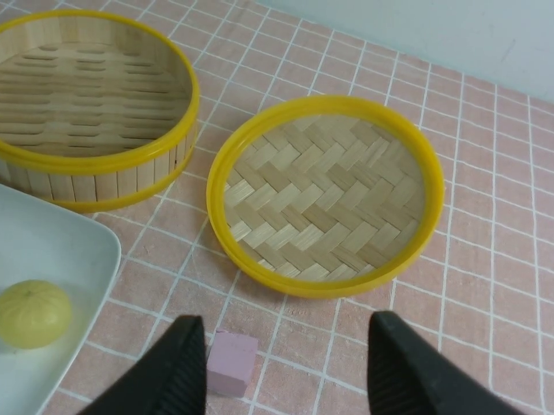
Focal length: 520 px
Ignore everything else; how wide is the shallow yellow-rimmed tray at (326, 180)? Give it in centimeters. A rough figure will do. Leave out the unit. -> 22
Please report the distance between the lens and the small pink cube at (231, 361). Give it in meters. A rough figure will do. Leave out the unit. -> 0.40
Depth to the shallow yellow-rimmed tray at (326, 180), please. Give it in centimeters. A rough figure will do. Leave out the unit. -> 54
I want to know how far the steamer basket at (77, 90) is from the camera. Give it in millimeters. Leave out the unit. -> 554
